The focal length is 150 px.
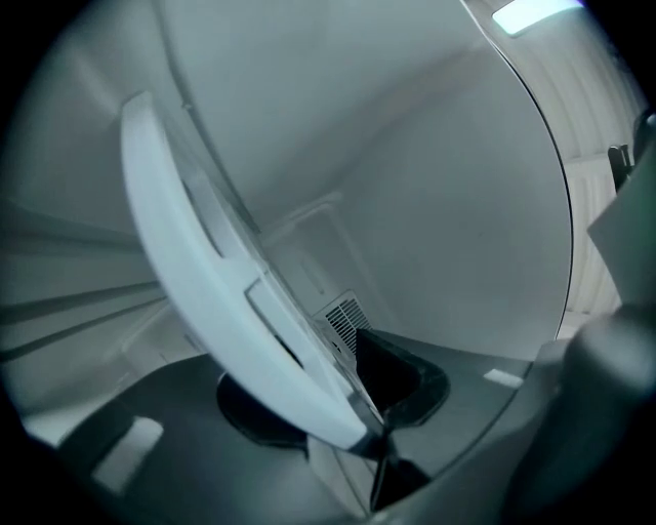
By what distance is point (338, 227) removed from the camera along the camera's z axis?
0.207 m
